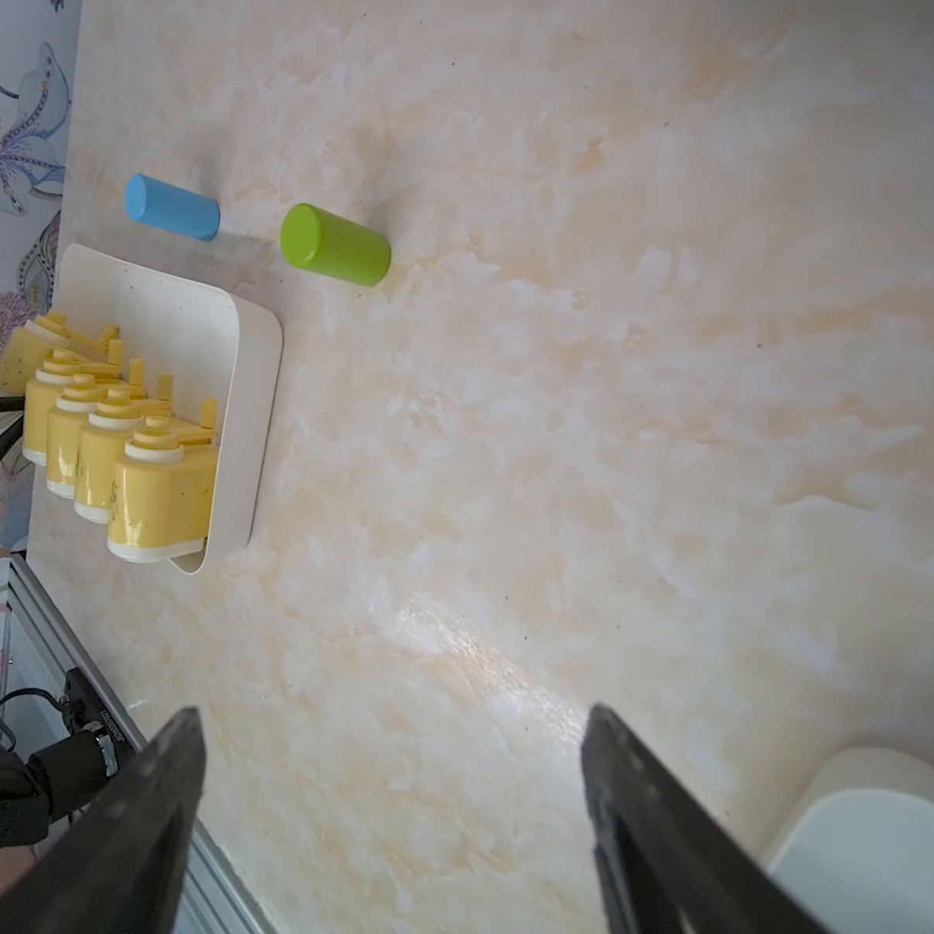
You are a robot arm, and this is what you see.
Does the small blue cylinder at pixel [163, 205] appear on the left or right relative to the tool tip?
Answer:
Left!
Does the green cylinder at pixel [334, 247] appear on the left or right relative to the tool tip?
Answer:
Left!
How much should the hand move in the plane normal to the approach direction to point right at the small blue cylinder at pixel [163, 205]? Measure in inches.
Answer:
Go 6.3 in left and 2.6 in up.
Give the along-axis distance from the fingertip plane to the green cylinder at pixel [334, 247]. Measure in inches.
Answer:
8.4 in from the fingertips.
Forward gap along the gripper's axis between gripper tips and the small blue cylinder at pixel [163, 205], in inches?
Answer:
About 12.8 in.
